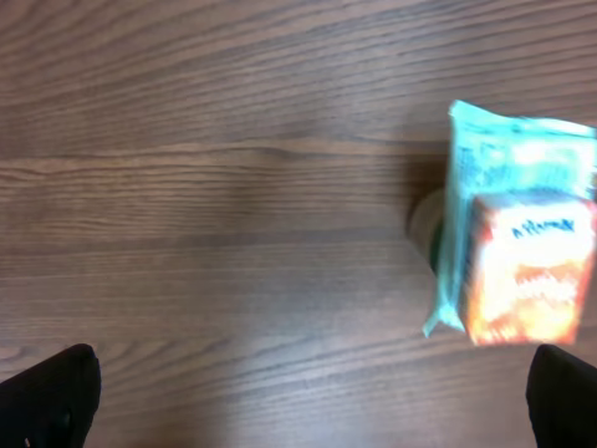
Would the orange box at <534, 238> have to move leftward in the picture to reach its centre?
Yes
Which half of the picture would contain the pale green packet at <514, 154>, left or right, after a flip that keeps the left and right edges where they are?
Right
